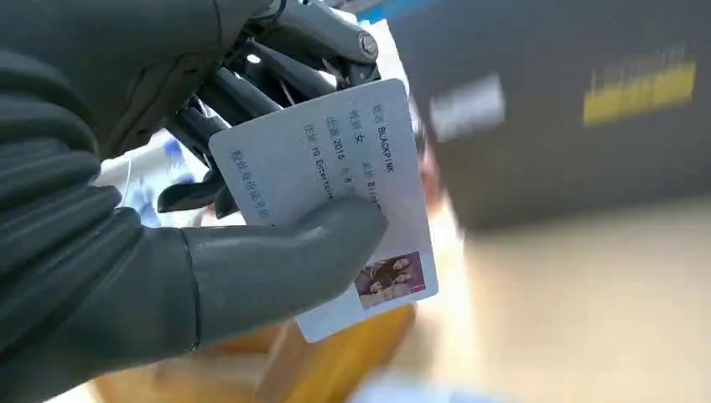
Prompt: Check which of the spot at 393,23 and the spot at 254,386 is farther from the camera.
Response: The spot at 393,23.

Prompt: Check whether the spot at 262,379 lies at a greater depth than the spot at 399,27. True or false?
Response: False.

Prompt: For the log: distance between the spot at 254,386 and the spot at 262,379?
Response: 0.005 m.

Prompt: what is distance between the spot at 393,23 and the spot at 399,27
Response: 0.006 m.

